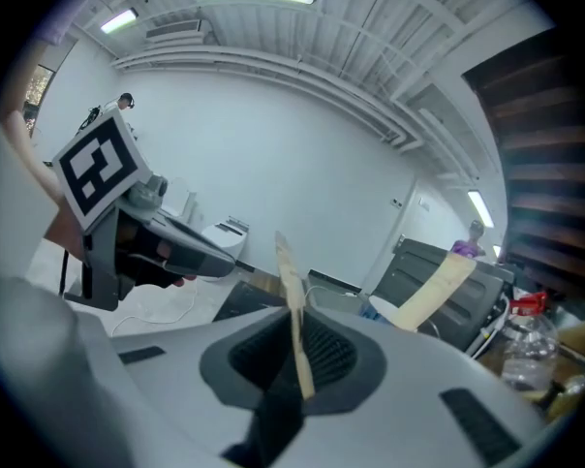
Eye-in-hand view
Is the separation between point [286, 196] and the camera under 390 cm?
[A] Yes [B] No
A
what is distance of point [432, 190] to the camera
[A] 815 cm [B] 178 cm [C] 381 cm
B
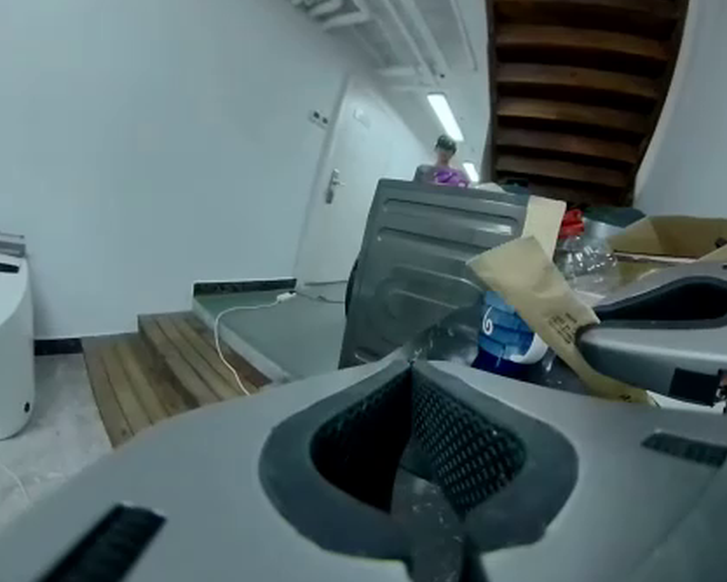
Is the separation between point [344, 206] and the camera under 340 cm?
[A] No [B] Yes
B
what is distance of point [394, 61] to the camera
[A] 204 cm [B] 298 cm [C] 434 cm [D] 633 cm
A
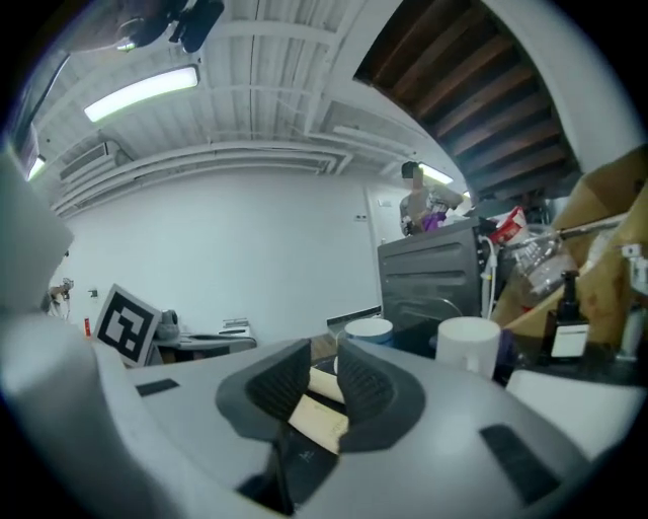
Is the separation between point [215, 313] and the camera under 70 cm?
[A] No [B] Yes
A
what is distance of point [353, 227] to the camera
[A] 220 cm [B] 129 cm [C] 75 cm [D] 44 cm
A
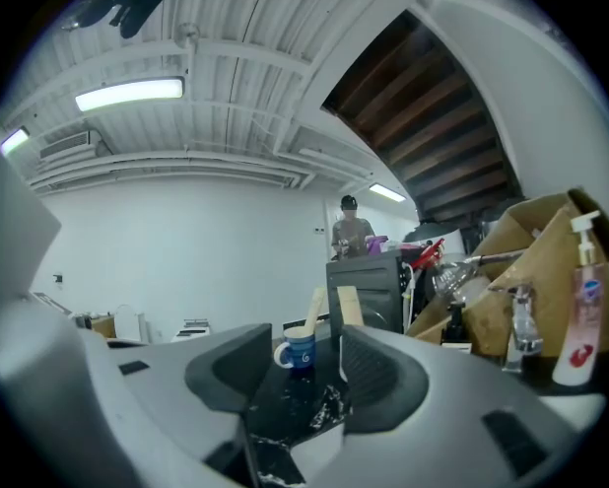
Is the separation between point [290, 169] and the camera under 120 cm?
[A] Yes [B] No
B
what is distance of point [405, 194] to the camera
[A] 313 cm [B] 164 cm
A
